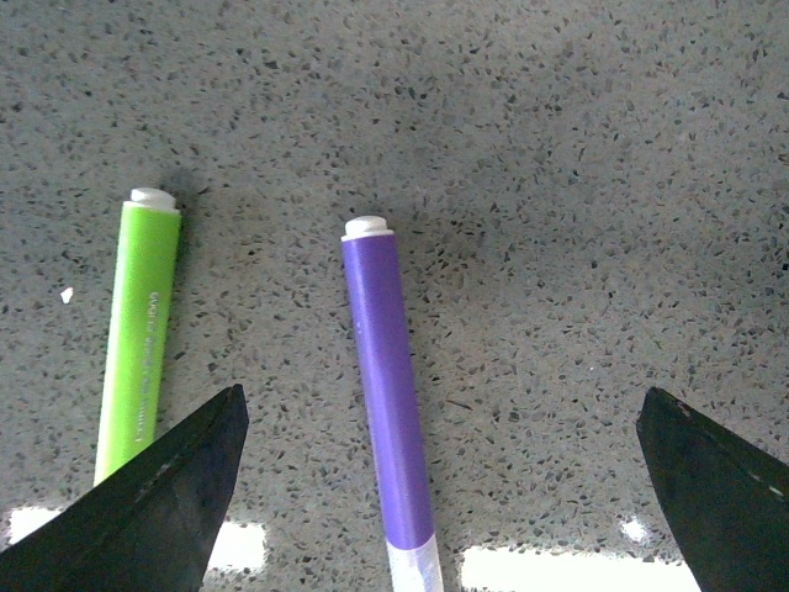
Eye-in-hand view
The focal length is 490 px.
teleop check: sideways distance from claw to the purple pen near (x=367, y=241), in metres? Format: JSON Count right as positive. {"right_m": -0.016}
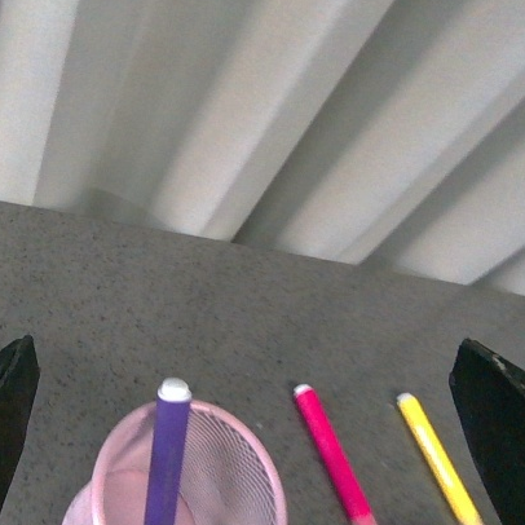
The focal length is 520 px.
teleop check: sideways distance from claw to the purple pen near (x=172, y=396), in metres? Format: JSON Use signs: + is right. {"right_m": -0.018}
